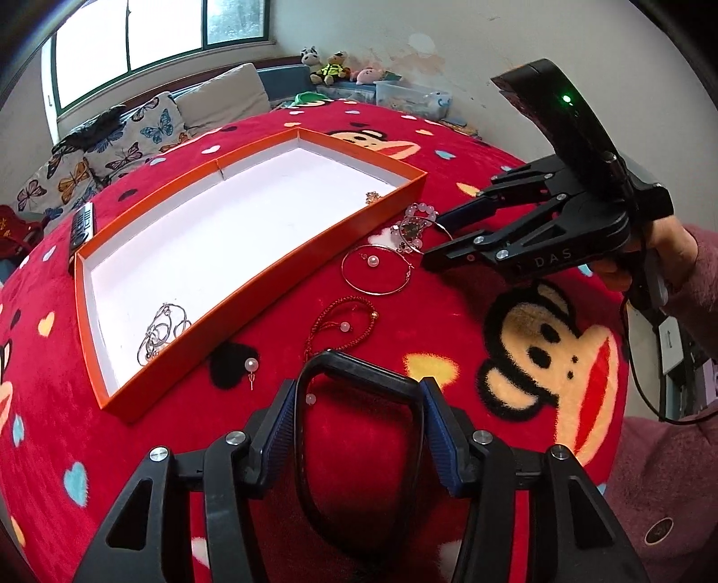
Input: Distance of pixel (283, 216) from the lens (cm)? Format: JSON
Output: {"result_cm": 21.8}
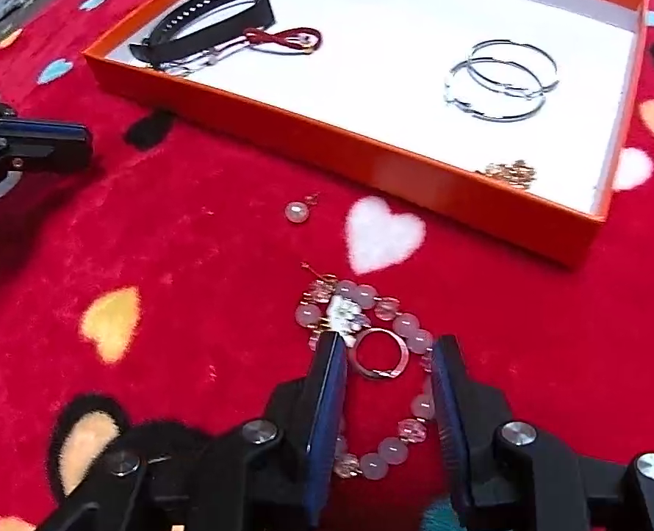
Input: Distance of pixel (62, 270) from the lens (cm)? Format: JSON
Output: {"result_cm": 18.2}
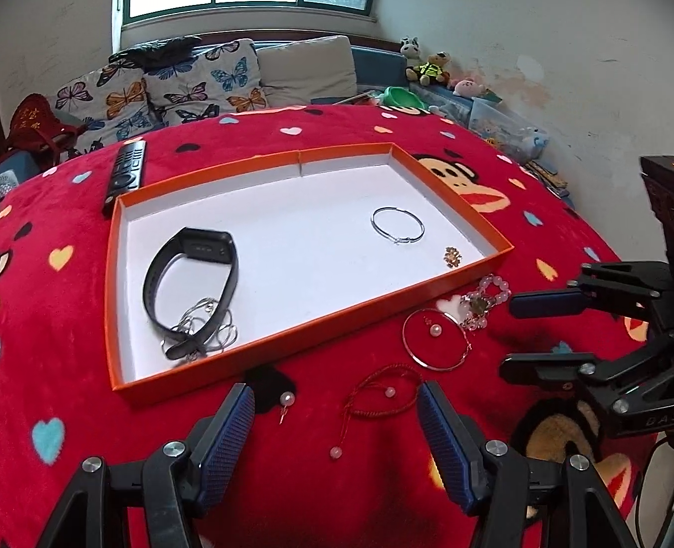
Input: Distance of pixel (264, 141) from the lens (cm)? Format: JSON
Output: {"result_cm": 36.7}
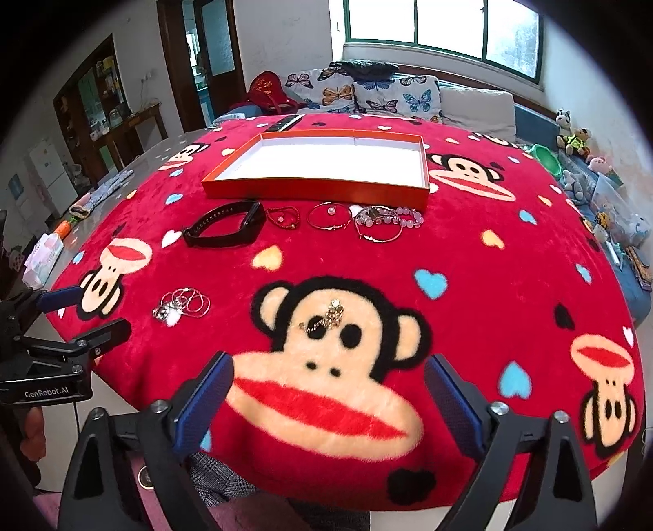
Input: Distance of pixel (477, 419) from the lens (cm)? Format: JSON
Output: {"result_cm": 6.4}
